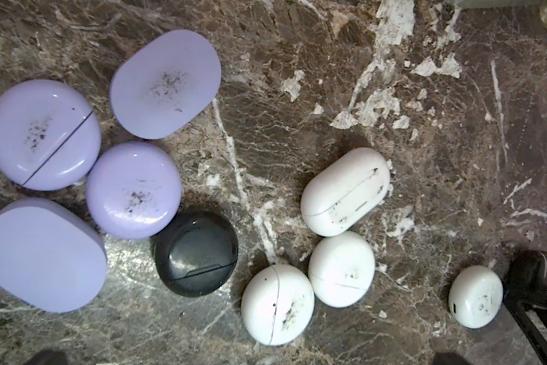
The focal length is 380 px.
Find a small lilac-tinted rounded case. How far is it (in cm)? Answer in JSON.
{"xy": [132, 187], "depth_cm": 19.5}
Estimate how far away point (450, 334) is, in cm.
33.7
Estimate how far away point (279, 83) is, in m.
0.24
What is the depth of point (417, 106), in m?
0.28
